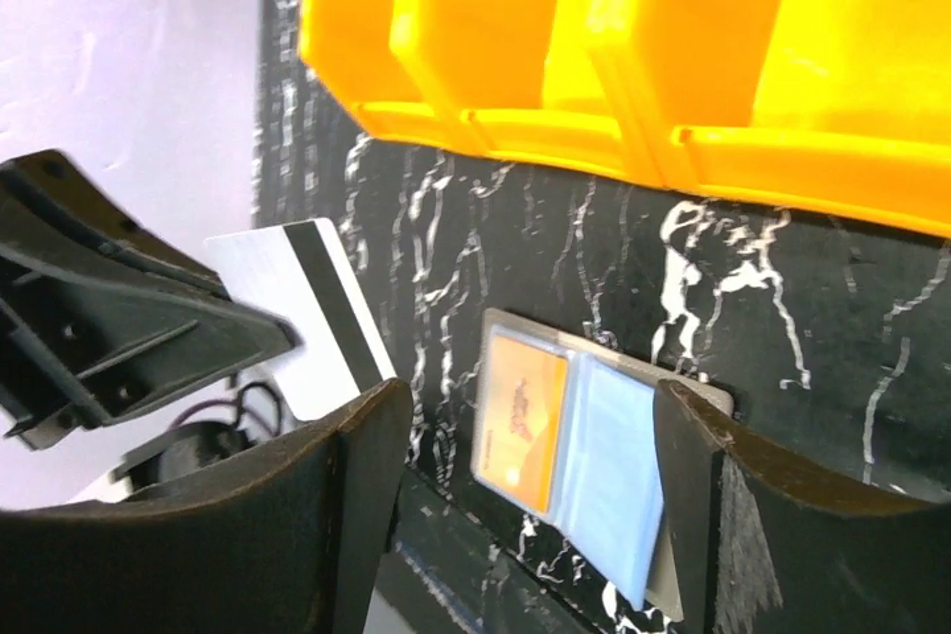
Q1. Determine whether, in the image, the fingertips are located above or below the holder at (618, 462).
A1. above

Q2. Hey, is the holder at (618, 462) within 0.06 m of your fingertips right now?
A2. no

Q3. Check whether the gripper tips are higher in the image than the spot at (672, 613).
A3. yes

